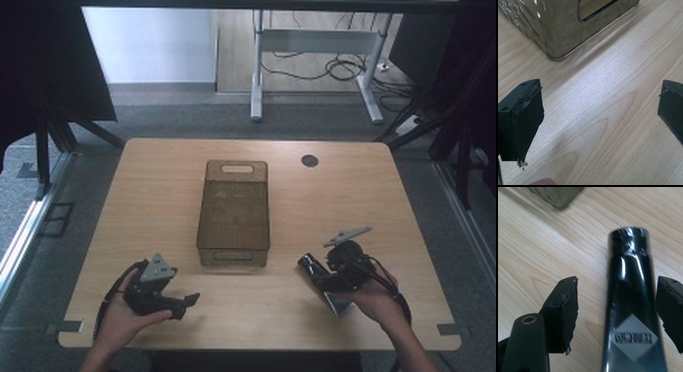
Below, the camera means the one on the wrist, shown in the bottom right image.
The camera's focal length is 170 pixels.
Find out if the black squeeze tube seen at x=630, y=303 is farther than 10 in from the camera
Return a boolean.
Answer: False
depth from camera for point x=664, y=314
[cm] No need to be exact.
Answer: About 9 cm from the camera.
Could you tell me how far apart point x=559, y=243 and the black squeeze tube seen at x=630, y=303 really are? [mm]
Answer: Just about 100 mm.
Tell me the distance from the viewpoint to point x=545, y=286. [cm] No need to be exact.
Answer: Somewhere near 18 cm.
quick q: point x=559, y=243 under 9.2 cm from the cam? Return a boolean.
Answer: False
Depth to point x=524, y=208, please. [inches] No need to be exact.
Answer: About 8 in.
